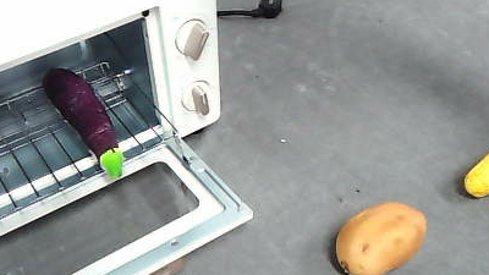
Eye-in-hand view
Input: Should a person facing the camera turn left to look at the green cap near x=113, y=158?
(A) no (B) yes
Output: (A) no
Input: In a per-half count of items, which half's total, right or left, does the green cap near x=113, y=158 add to?
(A) left (B) right
Output: (A) left
